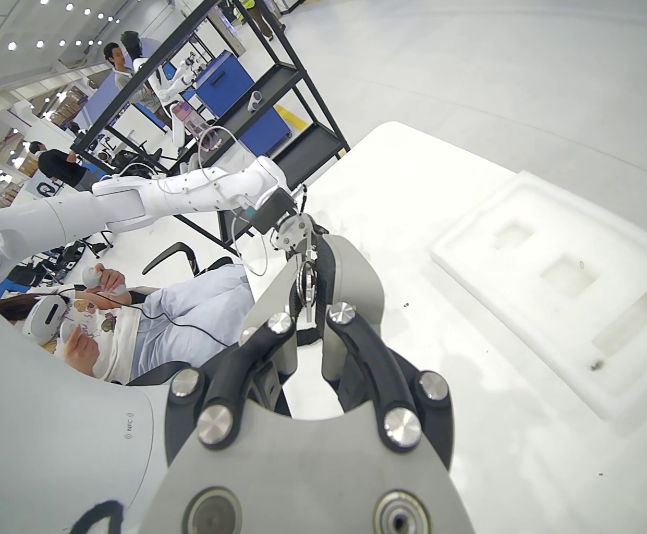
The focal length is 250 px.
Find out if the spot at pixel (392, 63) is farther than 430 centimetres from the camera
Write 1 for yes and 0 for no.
0
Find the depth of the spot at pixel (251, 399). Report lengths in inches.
2.7
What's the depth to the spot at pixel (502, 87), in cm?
125.1
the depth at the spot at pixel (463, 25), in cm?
166.1
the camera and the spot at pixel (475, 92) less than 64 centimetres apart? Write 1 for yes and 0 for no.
0
